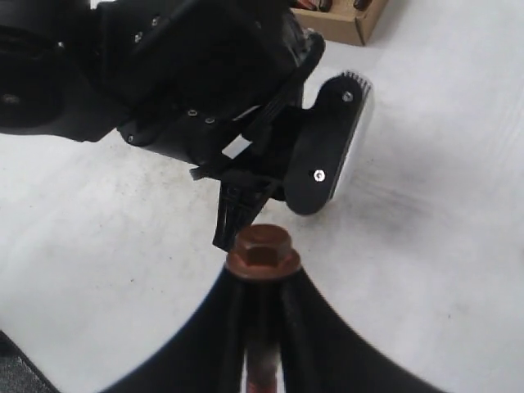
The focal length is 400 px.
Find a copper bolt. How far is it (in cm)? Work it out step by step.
Position in the image: (263, 255)
Edges: (229, 252), (296, 252)
Size in pixels = 296 - 229 = 67 px
Physical size: about 1.8 cm
Depth = focal length * physical size / size in pixels = 400 * 1.8 / 67 = 10.7 cm
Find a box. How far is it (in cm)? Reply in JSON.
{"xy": [345, 24], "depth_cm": 36.8}
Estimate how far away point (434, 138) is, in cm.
33.7
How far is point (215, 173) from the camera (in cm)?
26.0
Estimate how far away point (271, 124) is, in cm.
23.7
